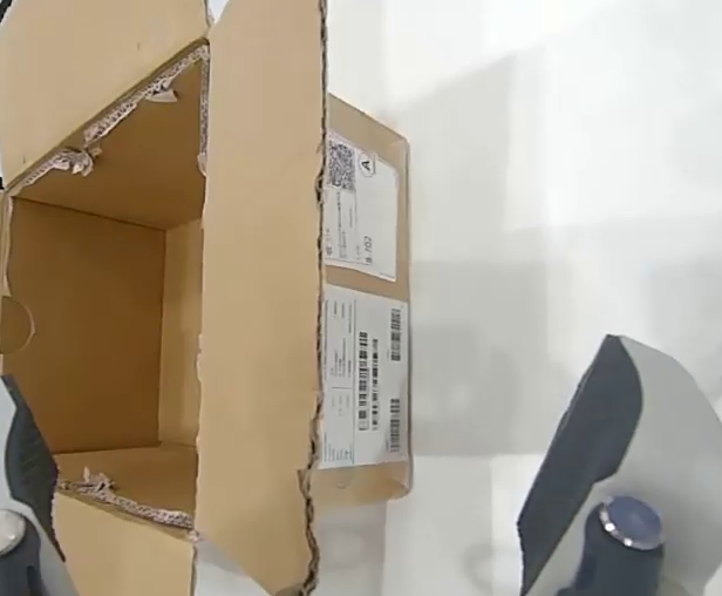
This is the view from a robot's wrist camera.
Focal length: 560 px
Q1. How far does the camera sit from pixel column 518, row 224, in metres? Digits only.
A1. 0.329

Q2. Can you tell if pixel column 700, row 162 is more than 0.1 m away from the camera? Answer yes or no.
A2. Yes

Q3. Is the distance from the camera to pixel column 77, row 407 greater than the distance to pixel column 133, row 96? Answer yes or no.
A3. Yes

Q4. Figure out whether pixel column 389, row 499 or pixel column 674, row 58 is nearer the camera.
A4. pixel column 674, row 58

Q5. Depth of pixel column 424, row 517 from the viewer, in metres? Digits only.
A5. 0.345

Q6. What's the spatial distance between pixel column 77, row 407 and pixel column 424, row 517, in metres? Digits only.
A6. 0.339

